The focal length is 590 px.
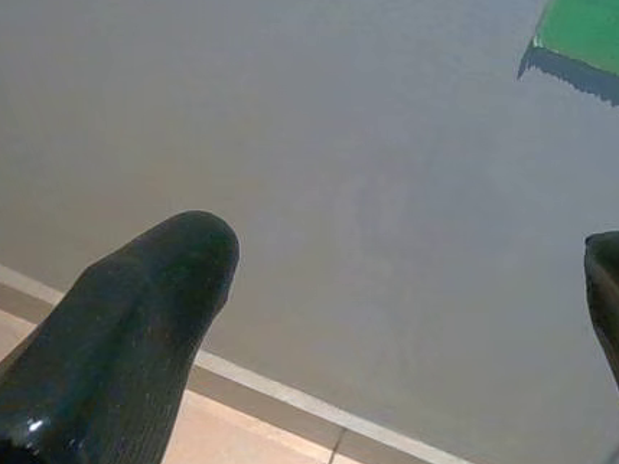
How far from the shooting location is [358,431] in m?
0.747

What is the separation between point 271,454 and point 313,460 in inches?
2.37

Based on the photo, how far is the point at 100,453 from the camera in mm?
64

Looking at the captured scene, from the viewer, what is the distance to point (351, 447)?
2.669 feet

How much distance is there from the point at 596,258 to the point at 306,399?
0.670 metres

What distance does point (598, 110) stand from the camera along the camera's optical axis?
289mm

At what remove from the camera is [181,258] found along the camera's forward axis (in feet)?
0.281

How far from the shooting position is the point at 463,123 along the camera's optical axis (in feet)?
1.097

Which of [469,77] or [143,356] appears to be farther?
[469,77]

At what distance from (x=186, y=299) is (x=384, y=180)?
1.043 ft

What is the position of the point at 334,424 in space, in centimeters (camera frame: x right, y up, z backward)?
(3.1, -23.9, -74.8)

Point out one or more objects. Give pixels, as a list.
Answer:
- grey wall (251, 69)

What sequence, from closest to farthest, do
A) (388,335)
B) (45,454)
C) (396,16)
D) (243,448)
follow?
1. (45,454)
2. (396,16)
3. (388,335)
4. (243,448)

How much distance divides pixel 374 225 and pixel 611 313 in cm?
33.7

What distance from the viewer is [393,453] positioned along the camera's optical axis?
0.775 metres

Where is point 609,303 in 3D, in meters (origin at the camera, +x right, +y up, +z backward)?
(0.048, -0.011, -0.090)

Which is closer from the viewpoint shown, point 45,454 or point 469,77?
point 45,454

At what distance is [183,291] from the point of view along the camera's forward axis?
0.083 meters
